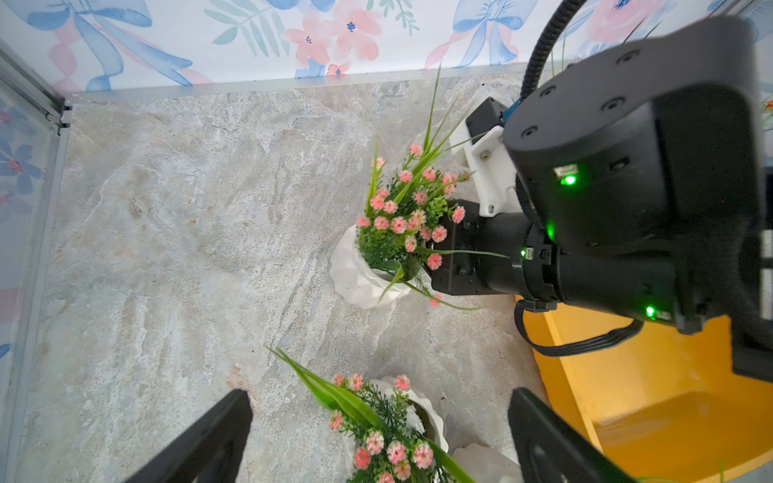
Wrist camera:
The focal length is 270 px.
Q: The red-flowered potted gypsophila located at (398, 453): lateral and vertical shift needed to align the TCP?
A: Move 0.010m to the right and 0.084m down to align with the red-flowered potted gypsophila located at (398, 453).
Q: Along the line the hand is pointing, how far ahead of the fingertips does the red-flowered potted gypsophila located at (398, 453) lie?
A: 0.027m along the approach axis.
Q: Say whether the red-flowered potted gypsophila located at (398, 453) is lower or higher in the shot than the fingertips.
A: The red-flowered potted gypsophila located at (398, 453) is lower in the shot.
